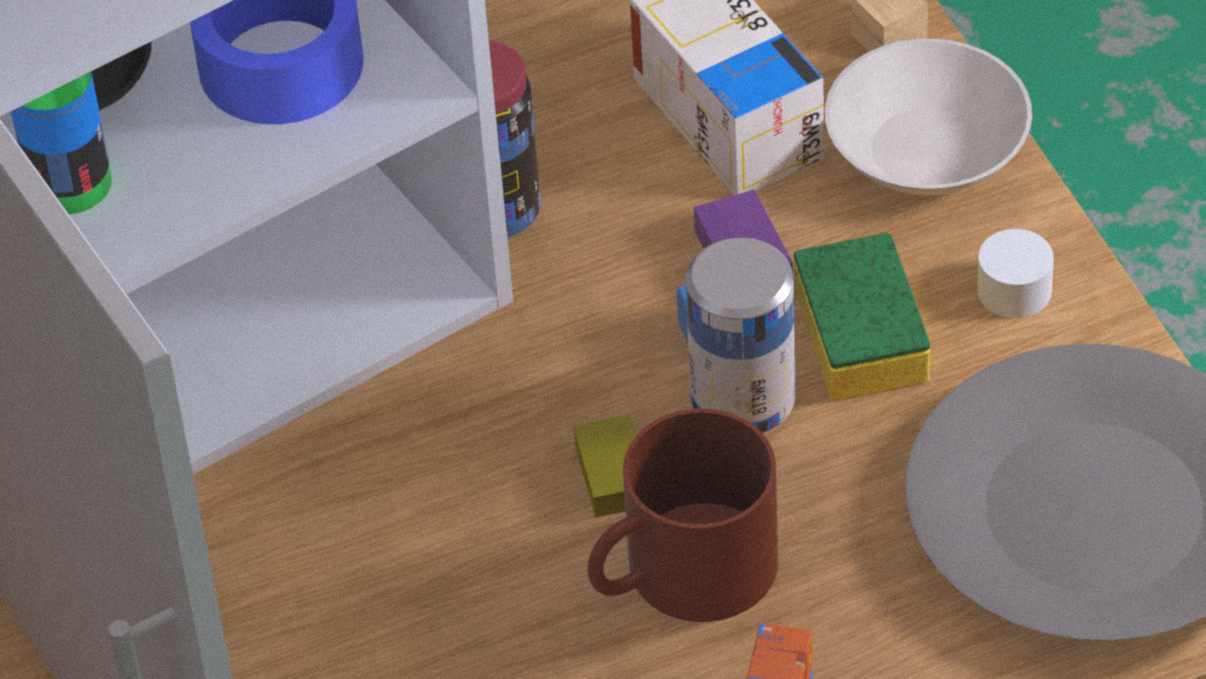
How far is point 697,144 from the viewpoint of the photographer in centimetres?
276.4

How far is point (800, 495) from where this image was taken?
2577mm

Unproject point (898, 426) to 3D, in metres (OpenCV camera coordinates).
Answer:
(0.186, 0.055, 2.609)

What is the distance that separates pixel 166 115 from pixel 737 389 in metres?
0.391

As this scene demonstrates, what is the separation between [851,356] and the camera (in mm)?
2600

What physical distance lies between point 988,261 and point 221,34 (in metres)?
0.510

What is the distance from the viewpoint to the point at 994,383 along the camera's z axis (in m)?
2.603

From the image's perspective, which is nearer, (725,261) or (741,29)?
(725,261)

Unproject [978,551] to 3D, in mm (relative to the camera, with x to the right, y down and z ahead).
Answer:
(229, 129, 2531)

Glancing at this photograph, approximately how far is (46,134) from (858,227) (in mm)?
572

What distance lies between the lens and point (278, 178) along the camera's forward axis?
250.3 cm

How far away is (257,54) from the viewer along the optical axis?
2.505 m

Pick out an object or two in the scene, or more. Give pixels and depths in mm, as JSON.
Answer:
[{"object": "block", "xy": [604, 461], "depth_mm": 2576}, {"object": "cylinder", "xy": [1015, 273], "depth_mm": 2645}]

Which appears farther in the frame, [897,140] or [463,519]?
[897,140]

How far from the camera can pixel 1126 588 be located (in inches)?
98.95

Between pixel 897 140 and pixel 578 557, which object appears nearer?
pixel 578 557

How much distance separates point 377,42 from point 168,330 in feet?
0.816

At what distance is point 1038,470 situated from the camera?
8.453ft
